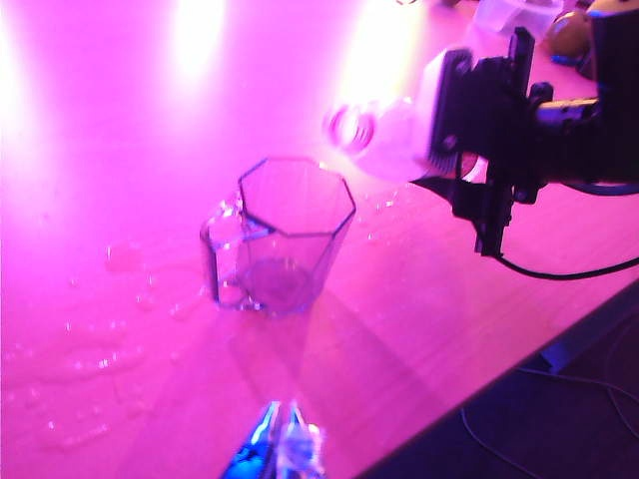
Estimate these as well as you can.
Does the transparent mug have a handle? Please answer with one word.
Yes
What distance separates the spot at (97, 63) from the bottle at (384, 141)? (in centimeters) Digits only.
42.2
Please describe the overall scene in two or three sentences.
A clear, angular glass mug with a handle stands on a table bathed in pink and purple light, with drops of liquid scattered around it. To the right, a black robotic arm or gripper holds a pale, bottle-like object tilted towards the mug. Dark cables are visible beyond the edge of the table.
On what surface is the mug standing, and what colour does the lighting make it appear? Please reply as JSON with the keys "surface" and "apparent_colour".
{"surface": "table", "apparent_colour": "pink"}
